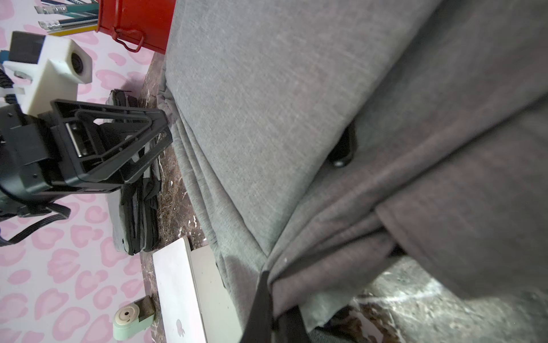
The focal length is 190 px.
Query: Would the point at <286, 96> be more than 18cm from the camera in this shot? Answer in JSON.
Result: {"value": false}
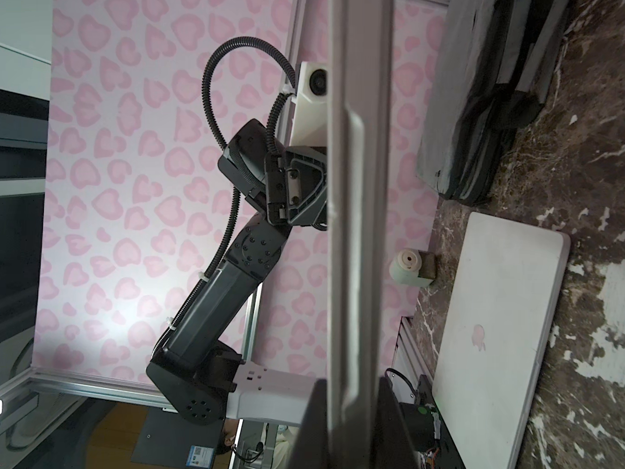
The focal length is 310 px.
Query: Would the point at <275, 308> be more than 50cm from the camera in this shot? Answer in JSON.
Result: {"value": true}
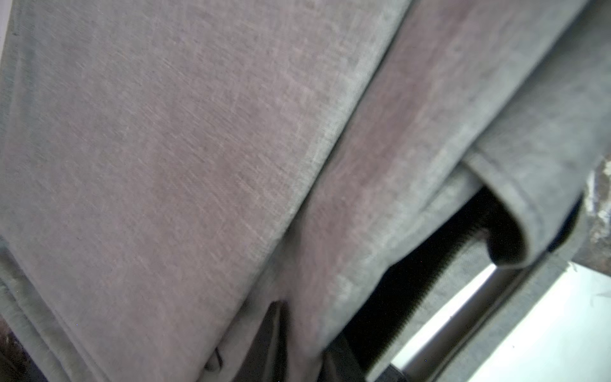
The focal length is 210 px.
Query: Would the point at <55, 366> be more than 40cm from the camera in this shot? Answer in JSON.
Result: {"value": false}
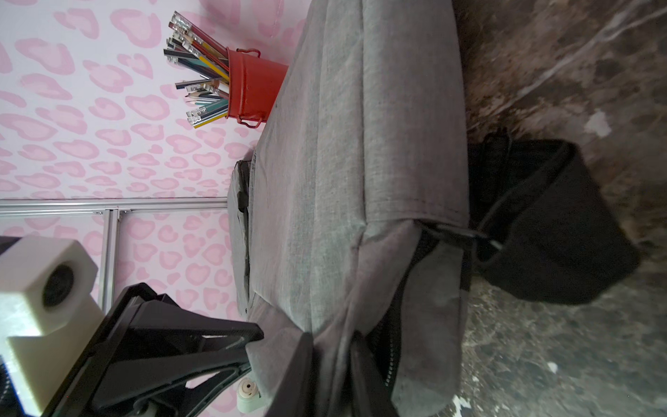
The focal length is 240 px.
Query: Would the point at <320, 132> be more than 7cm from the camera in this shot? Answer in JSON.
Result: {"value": true}
